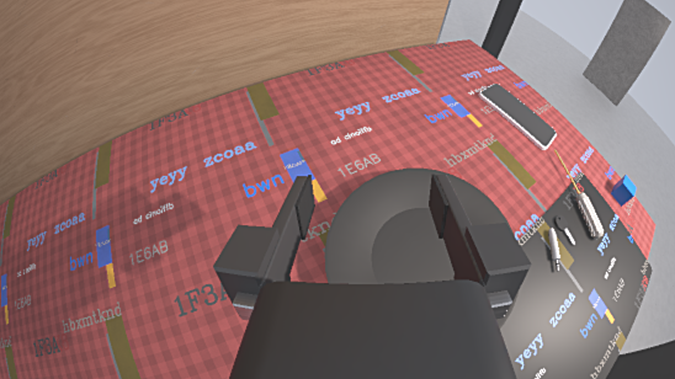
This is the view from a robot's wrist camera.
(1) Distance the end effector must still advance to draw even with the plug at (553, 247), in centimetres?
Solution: Close to 6.5 centimetres.
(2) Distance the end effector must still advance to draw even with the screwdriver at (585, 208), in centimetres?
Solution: Close to 11.0 centimetres.
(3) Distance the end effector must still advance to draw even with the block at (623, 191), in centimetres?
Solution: Close to 13.4 centimetres.
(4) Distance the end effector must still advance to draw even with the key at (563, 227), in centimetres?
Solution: Close to 9.2 centimetres.
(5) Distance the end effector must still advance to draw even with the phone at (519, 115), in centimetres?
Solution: Close to 26.6 centimetres.
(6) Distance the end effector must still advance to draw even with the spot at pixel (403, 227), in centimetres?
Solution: Close to 8.2 centimetres.
